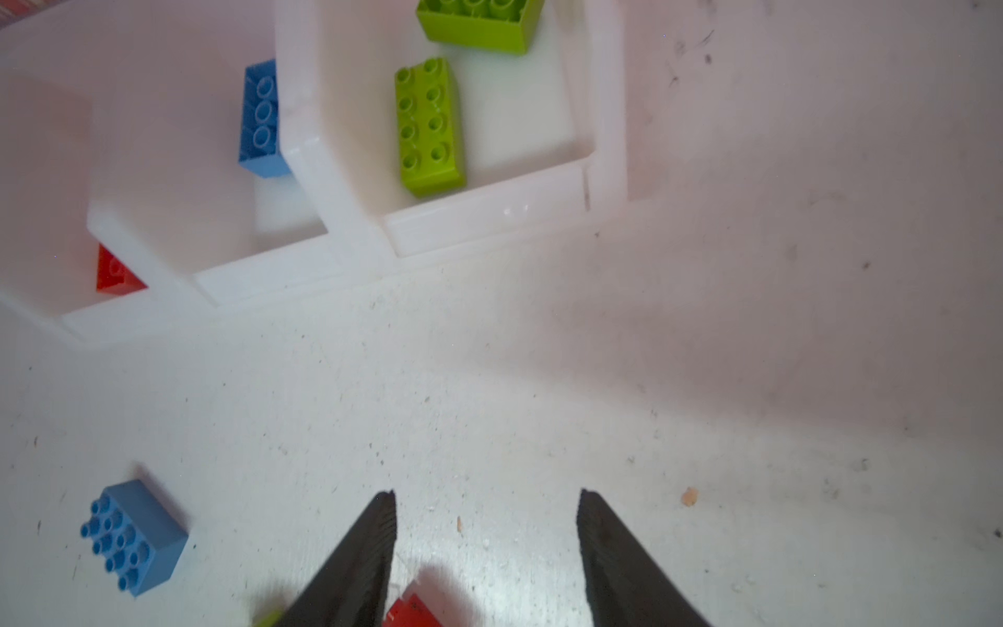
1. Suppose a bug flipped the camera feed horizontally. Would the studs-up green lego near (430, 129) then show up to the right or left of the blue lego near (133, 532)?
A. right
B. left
B
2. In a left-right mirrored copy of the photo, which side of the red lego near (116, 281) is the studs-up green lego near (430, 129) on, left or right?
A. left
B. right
A
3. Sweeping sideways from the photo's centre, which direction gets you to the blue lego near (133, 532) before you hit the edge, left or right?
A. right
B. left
B
